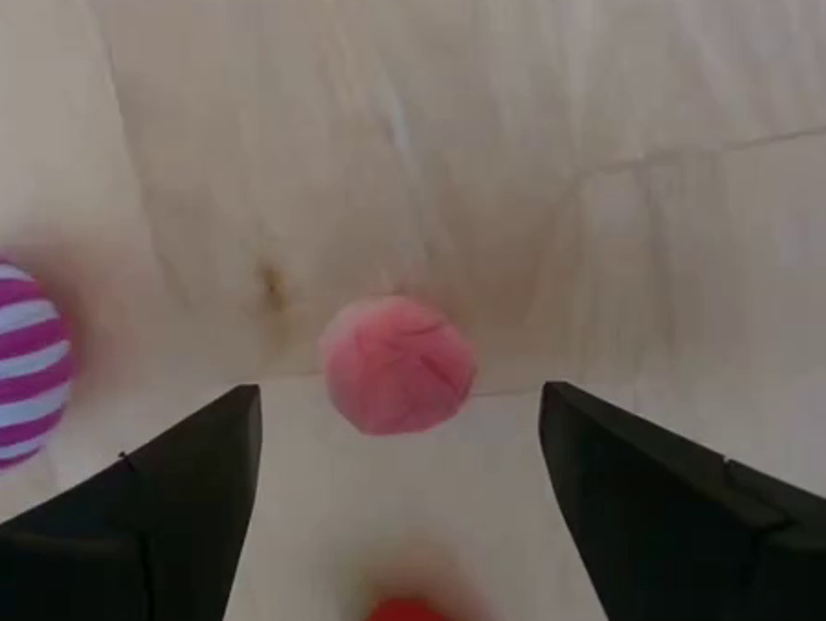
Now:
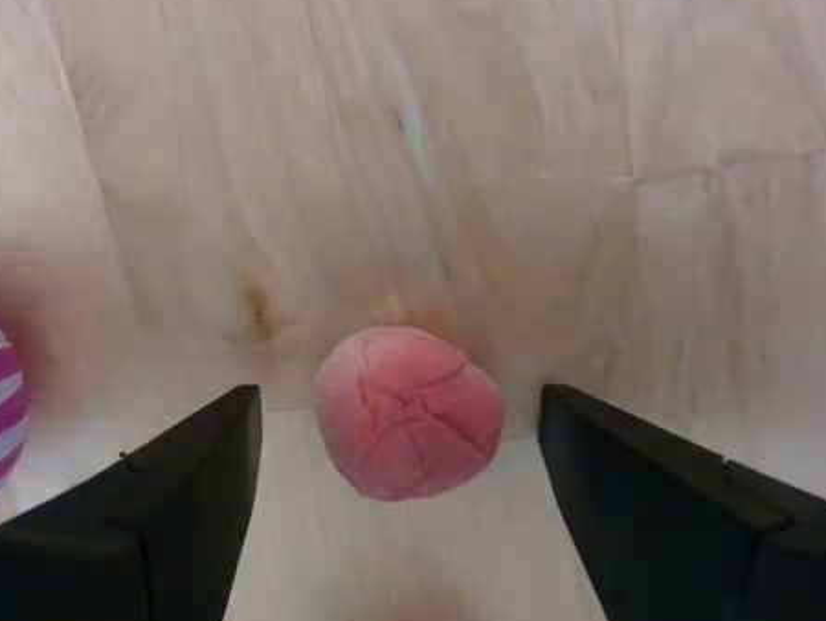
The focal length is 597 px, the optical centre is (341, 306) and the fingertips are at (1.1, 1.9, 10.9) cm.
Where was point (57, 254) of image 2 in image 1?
[102, 240]
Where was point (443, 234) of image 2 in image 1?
[425, 221]
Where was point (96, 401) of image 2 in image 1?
[132, 368]
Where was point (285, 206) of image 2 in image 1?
[296, 200]
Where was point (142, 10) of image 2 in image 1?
[180, 41]
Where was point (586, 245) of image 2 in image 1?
[540, 228]
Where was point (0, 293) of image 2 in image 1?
[52, 274]
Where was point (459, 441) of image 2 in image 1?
[440, 385]
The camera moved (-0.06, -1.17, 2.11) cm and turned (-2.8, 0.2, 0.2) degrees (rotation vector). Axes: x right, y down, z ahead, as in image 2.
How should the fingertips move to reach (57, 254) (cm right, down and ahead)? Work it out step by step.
Match in image 1: (102, 240)
Lens distortion: small
With the camera's turn undone = (102, 240) rotated by (2.8, -0.2, -0.2) degrees = (98, 211)
Disparity in y = 211 − 254 = -43 px
Pixels from centre = 211 − 306 = -95 px
Depth = (focal length × move down − pixels from centre × move ahead) / disparity = (597 × (-1.17) − (-95) × 2.11) / (-43) = (-698.49 − (-200.45)) / (-43) = -498.04 / (-43) = 11.6 cm
Right of the camera = (x − centre x) × depth / focal length = (57 − 341) × 11.6 / 597 = -5.5 cm
Down from the camera = (y − centre y) × depth / focal length = (254 − 306) × 11.6 / 597 = -1.0 cm
From the fingertips = (right, down, depth) − fingertips = (-5.5, -1.0, 11.6) − (1.1, 1.9, 10.9) = (-6.6, -2.9, 0.7) cm
Between the fingers? no
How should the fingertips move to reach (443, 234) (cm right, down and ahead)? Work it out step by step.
Match in image 1: (425, 221)
Lens distortion: small
With the camera's turn undone = (425, 221) rotated by (2.8, -0.2, -0.2) degrees = (423, 191)
Disparity in y = 191 − 234 = -43 px
Pixels from centre = 191 − 306 = -115 px
Depth = (focal length × move down − pixels from centre × move ahead) / disparity = (597 × (-1.17) − (-115) × 2.11) / (-43) = (-698.49 − (-242.65)) / (-43) = -455.84 / (-43) = 10.6 cm
Right of the camera = (x − centre x) × depth / focal length = (443 − 341) × 10.6 / 597 = 1.8 cm
Down from the camera = (y − centre y) × depth / focal length = (234 − 306) × 10.6 / 597 = -1.3 cm
From the fingertips = (right, down, depth) − fingertips = (1.8, -1.3, 10.6) − (1.1, 1.9, 10.9) = (0.7, -3.2, -0.3) cm
Between the fingers? no
